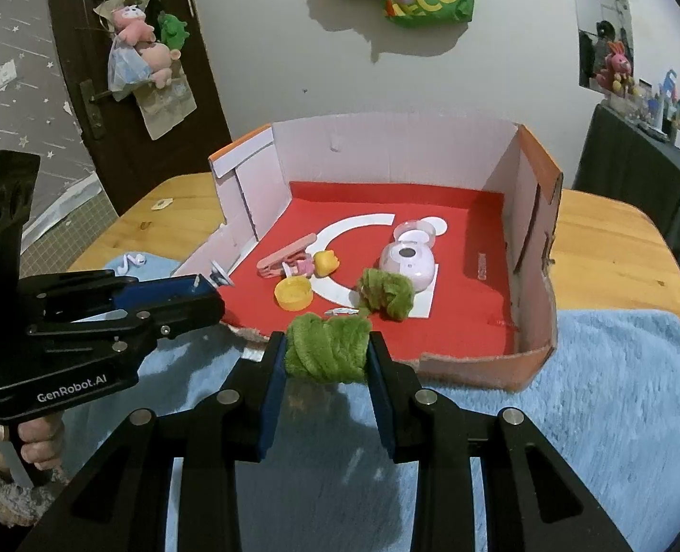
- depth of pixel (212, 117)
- 52.1 inches
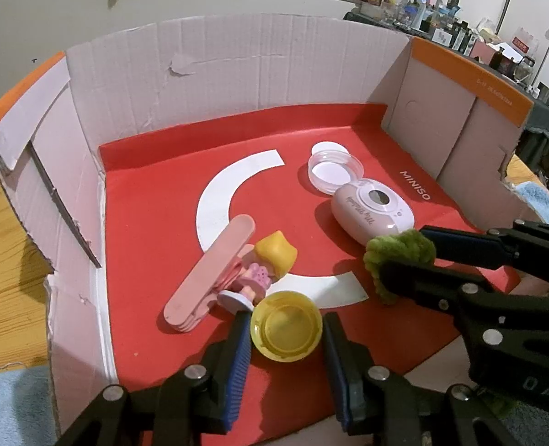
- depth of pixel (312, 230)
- 6.8 inches
